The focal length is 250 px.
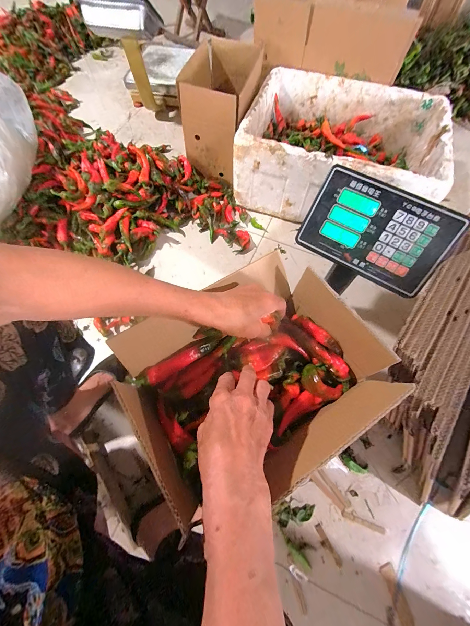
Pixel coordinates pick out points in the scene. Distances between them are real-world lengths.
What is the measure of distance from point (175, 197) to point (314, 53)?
2.079 ft

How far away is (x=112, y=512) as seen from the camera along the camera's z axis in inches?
20.70

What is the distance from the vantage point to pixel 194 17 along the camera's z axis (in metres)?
1.357

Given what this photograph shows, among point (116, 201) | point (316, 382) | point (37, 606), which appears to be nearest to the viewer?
point (37, 606)

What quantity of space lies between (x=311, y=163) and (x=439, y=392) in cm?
61.4

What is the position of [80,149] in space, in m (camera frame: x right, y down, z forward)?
(-0.521, -0.549, 0.843)

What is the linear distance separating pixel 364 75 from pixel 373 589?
1339mm

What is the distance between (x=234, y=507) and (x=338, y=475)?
1.578ft

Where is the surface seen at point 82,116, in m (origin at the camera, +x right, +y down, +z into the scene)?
(-0.744, -0.963, 1.224)

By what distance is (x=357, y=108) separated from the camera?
84.8 cm

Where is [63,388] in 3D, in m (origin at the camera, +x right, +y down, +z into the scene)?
(-0.335, 0.148, 0.490)

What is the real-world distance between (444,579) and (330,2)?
141.8 centimetres

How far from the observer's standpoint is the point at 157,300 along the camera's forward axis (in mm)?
258

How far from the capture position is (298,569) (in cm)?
49.3

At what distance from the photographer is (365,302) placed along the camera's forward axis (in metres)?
0.750

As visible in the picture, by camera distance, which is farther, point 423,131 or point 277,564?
point 423,131

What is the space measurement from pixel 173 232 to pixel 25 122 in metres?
0.616

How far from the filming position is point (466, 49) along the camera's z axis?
40.92 inches

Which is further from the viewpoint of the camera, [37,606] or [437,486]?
[437,486]

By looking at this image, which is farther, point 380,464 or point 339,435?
point 380,464

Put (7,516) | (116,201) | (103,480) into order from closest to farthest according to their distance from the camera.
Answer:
1. (7,516)
2. (103,480)
3. (116,201)

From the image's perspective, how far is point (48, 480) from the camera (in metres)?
0.332

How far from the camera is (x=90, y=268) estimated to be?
23.1cm
